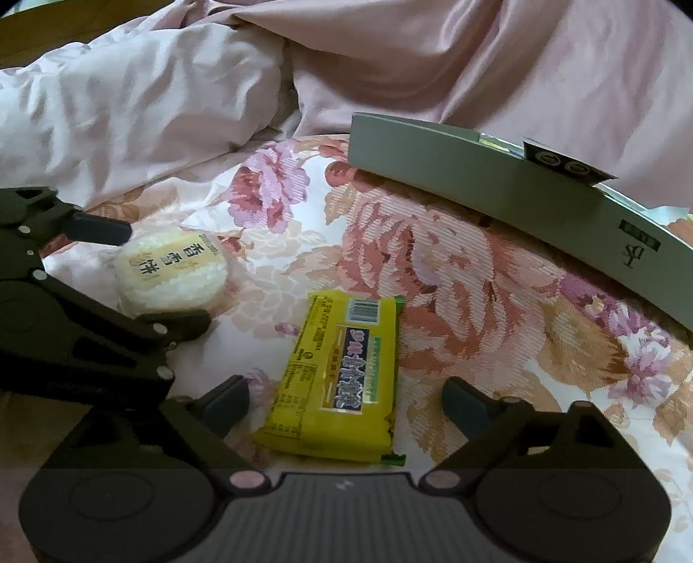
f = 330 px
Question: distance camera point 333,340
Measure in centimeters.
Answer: 15.6 centimeters

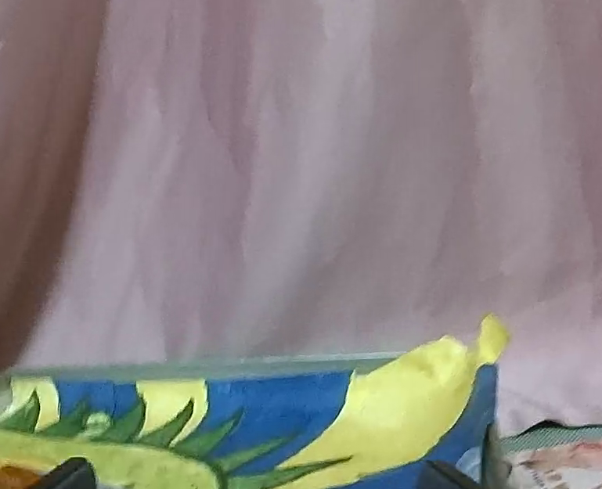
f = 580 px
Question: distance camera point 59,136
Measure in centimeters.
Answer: 47.1 centimeters

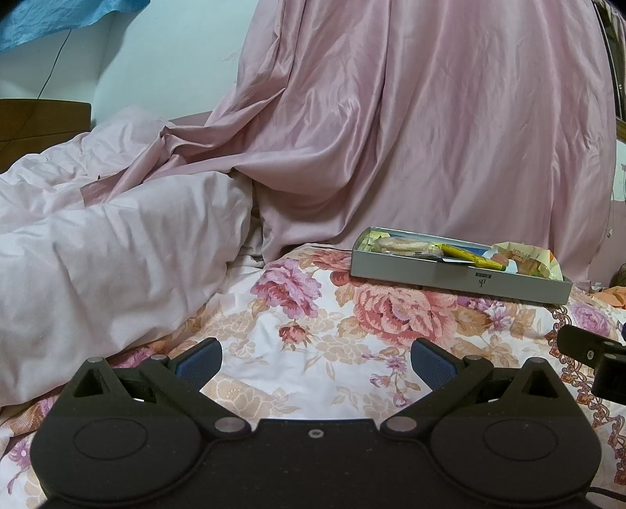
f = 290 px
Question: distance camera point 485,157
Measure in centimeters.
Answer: 56.2 centimeters

